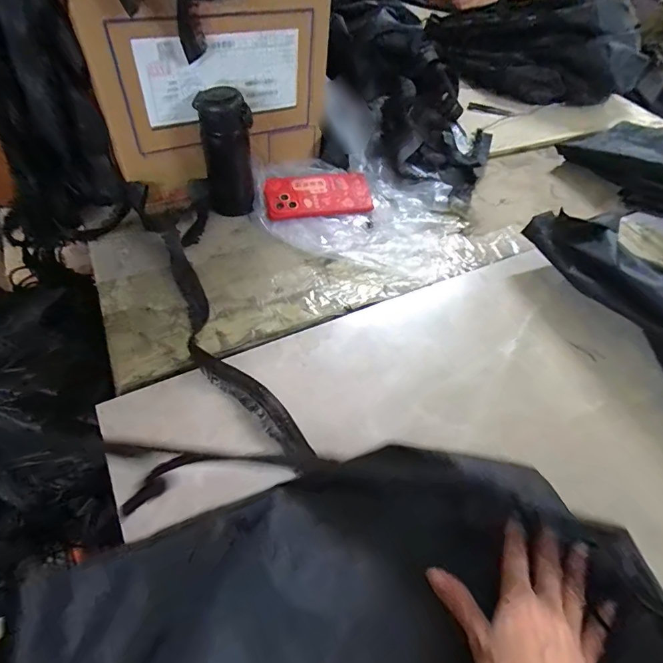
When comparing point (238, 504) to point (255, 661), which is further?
point (238, 504)

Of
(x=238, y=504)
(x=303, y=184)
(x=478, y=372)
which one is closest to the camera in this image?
(x=238, y=504)

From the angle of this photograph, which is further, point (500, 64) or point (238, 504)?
point (500, 64)

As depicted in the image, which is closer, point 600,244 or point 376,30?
point 600,244

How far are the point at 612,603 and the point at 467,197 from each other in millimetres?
563

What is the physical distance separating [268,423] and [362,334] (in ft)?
0.508

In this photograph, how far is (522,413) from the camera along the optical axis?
445 millimetres

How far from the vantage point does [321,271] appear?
0.577m

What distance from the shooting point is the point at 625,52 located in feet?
2.769

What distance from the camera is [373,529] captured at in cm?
36.6

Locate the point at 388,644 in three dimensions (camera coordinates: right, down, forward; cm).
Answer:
(4.2, 23.0, 31.9)

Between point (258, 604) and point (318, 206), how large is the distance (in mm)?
513

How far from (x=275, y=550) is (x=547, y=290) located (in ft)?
1.529

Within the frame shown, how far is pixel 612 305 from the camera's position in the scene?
49.4cm

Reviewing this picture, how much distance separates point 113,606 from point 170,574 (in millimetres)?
37

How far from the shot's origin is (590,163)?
759 mm

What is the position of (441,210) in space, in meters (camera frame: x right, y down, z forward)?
(0.172, -0.191, 0.661)

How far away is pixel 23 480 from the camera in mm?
598

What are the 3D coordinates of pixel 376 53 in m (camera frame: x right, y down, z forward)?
(0.078, -0.484, 0.727)

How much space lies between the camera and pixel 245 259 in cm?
57.6

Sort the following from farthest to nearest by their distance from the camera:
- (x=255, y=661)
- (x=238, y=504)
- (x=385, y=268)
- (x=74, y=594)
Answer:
(x=385, y=268) > (x=238, y=504) > (x=255, y=661) > (x=74, y=594)

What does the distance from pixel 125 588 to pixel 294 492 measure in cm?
16.0

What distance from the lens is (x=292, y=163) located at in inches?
27.15
